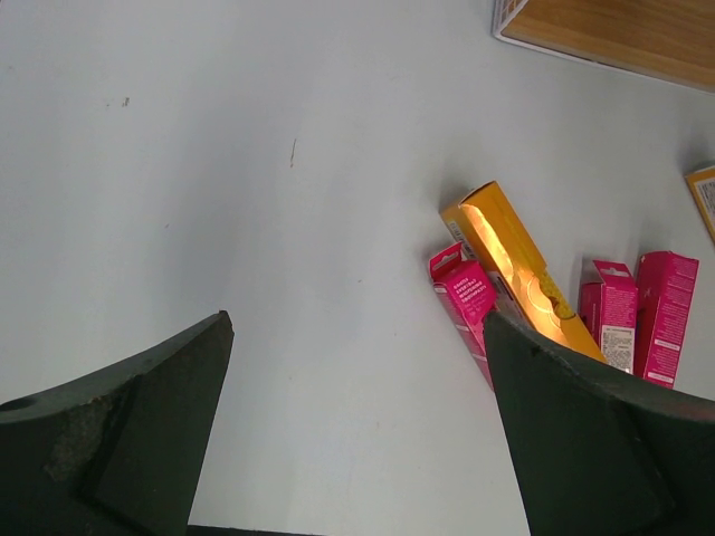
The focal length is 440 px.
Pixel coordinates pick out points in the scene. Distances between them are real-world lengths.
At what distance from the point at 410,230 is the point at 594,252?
18.7cm

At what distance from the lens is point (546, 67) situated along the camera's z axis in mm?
421

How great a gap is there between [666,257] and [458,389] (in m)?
0.227

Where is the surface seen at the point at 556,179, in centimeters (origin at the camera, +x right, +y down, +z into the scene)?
(18.8, -8.8, 41.7)

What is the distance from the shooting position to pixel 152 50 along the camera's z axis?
1.160ft

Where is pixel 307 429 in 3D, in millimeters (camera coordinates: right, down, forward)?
(-45, 132, 362)

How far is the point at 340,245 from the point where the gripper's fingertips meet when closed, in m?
0.229

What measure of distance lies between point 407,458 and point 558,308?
180mm

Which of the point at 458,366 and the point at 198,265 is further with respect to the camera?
the point at 458,366

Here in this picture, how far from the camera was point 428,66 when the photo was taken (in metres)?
0.398

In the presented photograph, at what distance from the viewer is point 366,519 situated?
1.207ft

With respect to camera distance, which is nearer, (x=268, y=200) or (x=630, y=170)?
(x=268, y=200)

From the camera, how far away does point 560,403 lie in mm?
94

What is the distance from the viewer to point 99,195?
0.341 meters

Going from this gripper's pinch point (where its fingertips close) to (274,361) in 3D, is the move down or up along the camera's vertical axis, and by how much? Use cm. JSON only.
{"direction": "down", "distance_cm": 5.7}

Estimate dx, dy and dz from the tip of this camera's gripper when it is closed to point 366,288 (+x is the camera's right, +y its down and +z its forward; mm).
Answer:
(7, -3, 228)

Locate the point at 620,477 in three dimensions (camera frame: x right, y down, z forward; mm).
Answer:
(43, 35, 72)

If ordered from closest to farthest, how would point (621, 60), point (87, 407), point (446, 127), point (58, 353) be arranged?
point (87, 407), point (58, 353), point (446, 127), point (621, 60)

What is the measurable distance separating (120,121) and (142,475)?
1.108 feet

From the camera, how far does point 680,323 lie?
0.394 m

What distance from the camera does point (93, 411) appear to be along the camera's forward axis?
2.90 inches

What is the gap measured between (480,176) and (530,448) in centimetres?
32.7

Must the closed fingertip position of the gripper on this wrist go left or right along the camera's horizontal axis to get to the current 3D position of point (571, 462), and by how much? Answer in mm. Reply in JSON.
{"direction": "right", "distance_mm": 45}

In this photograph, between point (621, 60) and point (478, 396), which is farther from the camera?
point (621, 60)

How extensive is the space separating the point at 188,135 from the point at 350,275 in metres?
0.176

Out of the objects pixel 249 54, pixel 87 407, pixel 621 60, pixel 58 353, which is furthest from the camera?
pixel 621 60

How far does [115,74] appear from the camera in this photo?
0.347 meters
